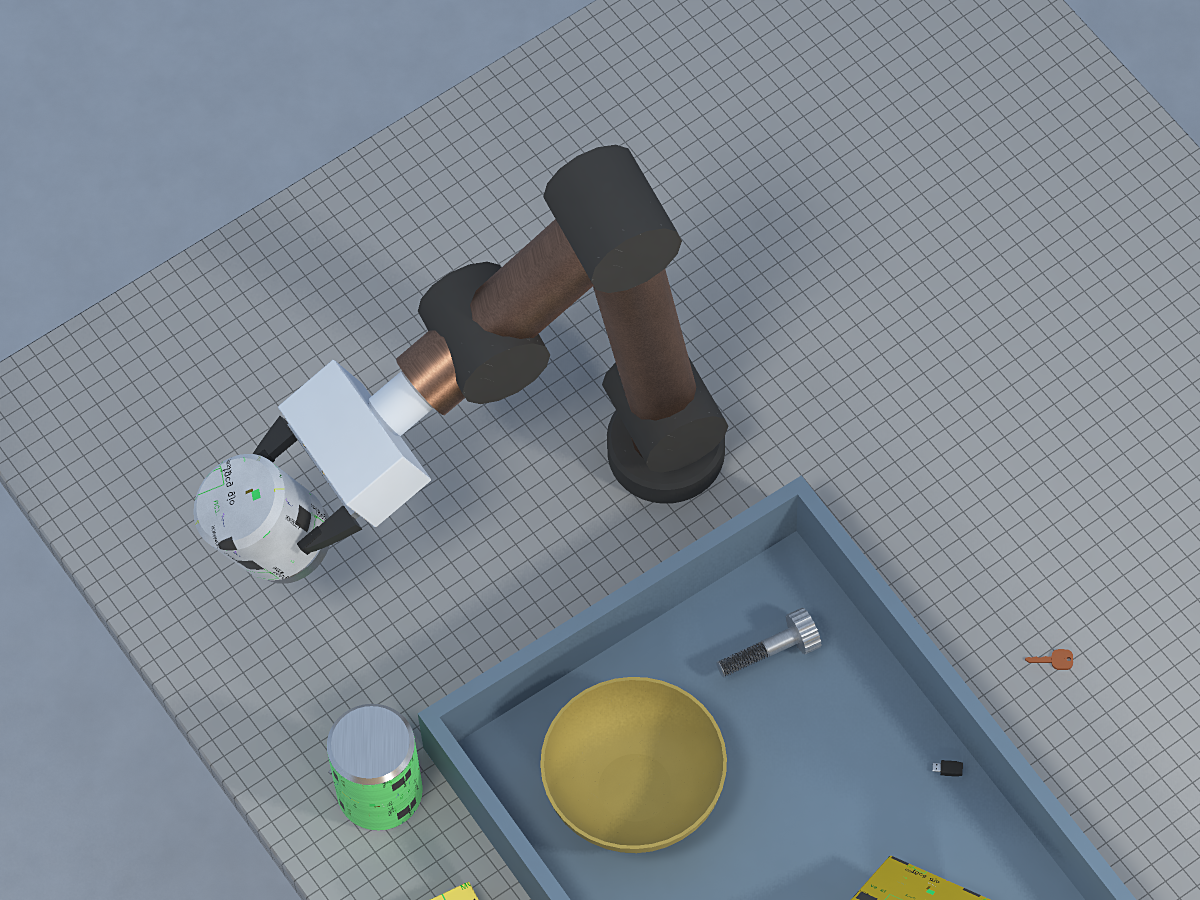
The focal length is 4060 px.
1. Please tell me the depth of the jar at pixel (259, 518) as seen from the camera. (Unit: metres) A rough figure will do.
3.3m
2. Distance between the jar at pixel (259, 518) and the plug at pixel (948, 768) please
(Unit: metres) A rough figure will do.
0.6m
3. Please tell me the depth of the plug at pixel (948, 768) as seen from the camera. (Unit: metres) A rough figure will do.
3.5m
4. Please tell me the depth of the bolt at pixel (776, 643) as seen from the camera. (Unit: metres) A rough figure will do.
3.5m
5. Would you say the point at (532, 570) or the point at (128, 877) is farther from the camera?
the point at (128, 877)
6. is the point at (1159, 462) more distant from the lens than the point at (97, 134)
no
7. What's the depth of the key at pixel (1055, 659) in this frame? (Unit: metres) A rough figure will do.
3.5m
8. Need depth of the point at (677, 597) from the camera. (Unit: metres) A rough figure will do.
3.6m
